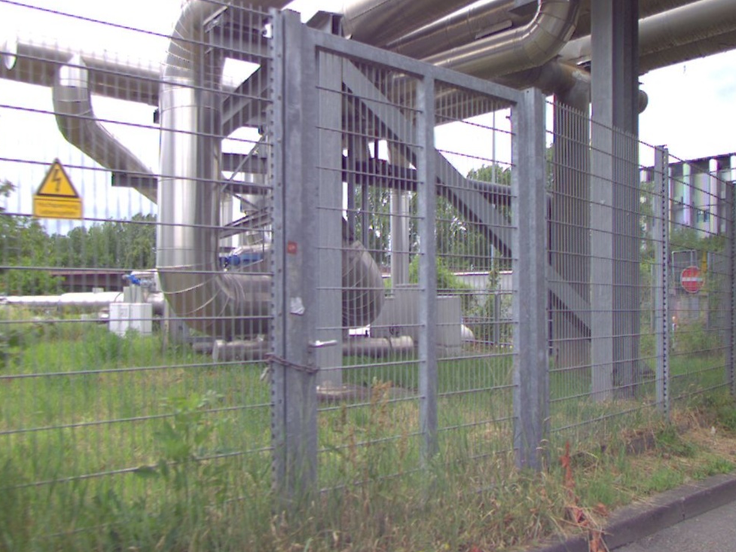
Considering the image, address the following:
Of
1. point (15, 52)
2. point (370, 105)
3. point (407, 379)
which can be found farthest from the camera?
point (407, 379)

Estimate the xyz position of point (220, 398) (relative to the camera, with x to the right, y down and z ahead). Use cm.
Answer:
(-162, 128, 803)

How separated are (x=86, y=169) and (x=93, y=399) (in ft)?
17.2

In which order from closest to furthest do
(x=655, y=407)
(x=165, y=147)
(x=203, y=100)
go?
1. (x=165, y=147)
2. (x=203, y=100)
3. (x=655, y=407)

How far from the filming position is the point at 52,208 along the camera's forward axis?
289cm

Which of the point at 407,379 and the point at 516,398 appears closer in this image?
the point at 516,398

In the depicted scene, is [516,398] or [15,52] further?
[516,398]

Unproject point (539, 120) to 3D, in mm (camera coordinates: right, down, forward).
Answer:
(1138, -1000, 5093)

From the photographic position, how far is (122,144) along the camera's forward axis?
10.0ft

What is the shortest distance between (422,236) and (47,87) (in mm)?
2195

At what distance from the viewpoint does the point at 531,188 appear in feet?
16.6

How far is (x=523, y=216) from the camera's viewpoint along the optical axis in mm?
5019

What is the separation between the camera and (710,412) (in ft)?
25.7

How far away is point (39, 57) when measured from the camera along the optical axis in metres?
2.86

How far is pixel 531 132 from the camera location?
5087mm

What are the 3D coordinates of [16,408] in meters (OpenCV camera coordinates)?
(-3.55, 1.29, 7.30)

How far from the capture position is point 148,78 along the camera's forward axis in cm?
312

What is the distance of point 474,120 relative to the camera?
4.73 meters

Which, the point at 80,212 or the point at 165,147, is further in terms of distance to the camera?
the point at 165,147

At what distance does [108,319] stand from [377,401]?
4937 mm

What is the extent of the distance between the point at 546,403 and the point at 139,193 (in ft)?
18.0

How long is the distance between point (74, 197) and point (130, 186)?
263 millimetres

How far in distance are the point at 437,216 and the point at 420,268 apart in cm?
31
